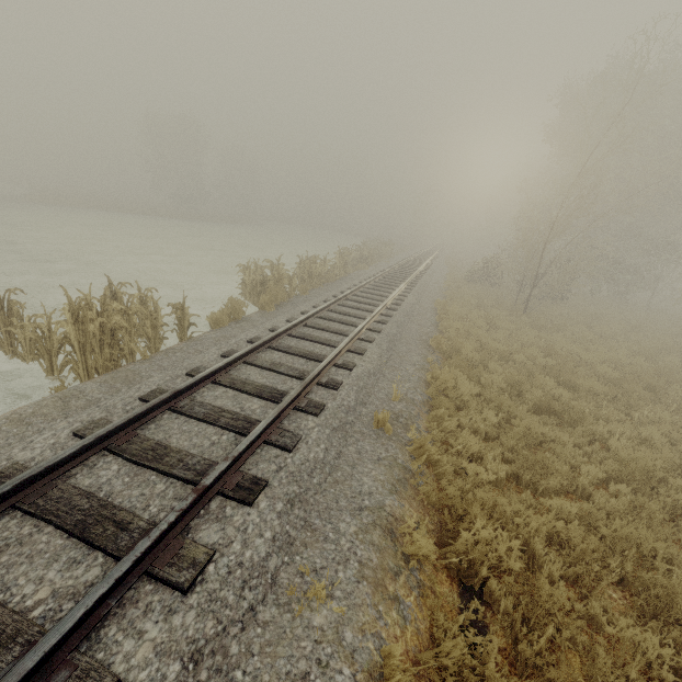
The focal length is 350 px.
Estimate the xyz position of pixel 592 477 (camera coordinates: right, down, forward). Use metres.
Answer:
(4.13, 2.24, 5.80)

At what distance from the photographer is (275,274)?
1265 centimetres

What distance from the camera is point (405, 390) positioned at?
7.24m

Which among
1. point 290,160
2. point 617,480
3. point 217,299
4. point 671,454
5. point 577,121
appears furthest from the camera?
point 290,160

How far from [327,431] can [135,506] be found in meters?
2.58

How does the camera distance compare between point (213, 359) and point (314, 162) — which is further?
point (314, 162)

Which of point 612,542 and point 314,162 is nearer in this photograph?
point 612,542

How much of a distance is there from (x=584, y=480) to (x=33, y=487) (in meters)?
7.39

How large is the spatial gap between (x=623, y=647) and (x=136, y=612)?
4.40 m

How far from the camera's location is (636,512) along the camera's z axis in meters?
5.16

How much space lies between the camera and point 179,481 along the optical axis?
3.91 meters

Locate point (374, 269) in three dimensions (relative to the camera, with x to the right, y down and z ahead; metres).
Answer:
(2.23, -4.80, 23.44)

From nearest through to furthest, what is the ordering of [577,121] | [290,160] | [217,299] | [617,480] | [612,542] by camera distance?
[612,542] → [617,480] → [217,299] → [577,121] → [290,160]

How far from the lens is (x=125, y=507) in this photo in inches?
138

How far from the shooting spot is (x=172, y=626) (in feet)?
8.59

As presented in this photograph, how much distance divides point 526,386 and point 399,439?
4.64 metres

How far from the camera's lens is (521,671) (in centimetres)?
325

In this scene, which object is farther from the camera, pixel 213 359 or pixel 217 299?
pixel 217 299

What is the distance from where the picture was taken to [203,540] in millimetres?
3311

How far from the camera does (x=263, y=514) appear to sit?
3.69 m
